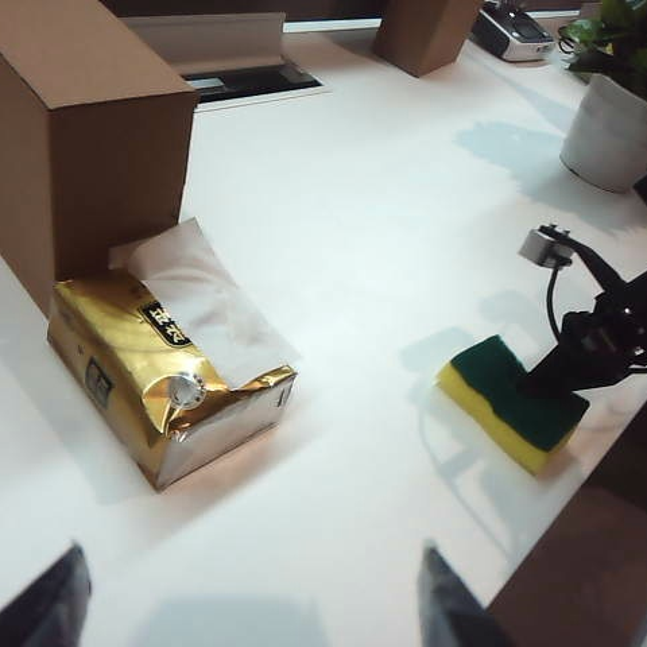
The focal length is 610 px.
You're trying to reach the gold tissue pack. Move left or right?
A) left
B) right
A
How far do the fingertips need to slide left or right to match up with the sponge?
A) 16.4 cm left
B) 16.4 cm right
B
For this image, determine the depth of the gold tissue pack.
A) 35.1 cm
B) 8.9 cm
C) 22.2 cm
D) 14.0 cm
A
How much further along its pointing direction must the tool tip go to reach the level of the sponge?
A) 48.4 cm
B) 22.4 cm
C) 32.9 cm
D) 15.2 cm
C
